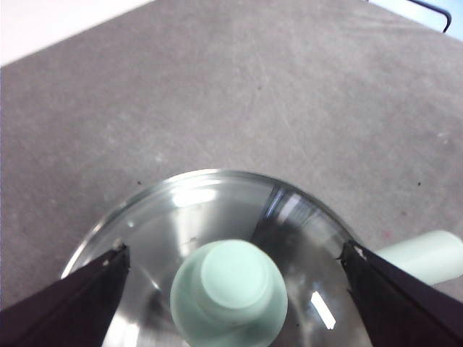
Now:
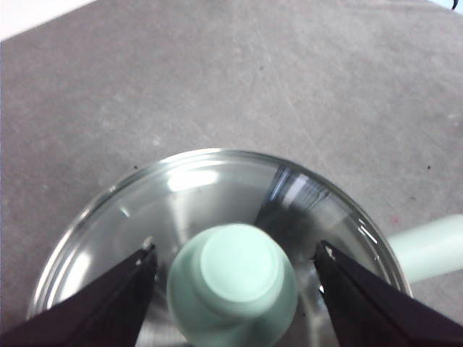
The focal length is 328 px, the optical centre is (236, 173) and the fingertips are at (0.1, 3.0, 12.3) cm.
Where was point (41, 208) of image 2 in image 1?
[49, 221]
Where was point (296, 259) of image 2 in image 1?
[287, 271]
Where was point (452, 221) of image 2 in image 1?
[438, 236]
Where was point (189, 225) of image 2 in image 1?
[190, 239]
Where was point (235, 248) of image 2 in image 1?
[232, 261]
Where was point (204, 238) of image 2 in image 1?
[203, 252]
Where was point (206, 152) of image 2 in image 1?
[207, 172]
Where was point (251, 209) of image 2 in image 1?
[248, 225]
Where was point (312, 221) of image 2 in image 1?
[304, 237]
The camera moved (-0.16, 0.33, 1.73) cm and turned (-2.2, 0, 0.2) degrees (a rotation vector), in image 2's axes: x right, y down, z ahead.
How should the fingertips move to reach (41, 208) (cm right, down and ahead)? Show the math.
Match in image 1: (49, 221)
Lens distortion: small
Without the rotation = (49, 221) rotated by (2.2, 0, -0.2) degrees = (50, 209)
Disparity in x = 50 - 41 = 9 px, too small to triangulate
Estimated depth ≈ 31.2 cm
Right of the camera ≈ -18.4 cm
Down from the camera ≈ 3.3 cm
From the fingertips = (right, down, depth) - fingertips = (-18.4, 3.3, 31.2) - (0.1, 3.0, 12.3) = (-18.5, 0.3, 18.9) cm
Between the fingers? no
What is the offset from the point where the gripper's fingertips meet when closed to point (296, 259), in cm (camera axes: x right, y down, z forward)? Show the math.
Match in image 1: (287, 271)
Lens distortion: small
Without the rotation = (287, 271) rotated by (2.2, 0, -0.2) degrees = (287, 257)
Disparity in x = 287 - 296 = -9 px, too small to triangulate
Estimated depth ≈ 16.1 cm
Right of the camera = (x - centre x) * depth / focal length = (296 - 236) * 16.1 / 328 = 2.9 cm
Down from the camera = (y - centre y) * depth / focal length = (259 - 173) * 16.1 / 328 = 4.2 cm
From the fingertips = (right, down, depth) - fingertips = (2.9, 4.2, 16.1) - (0.1, 3.0, 12.3) = (2.8, 1.2, 3.8) cm
Between the fingers? no
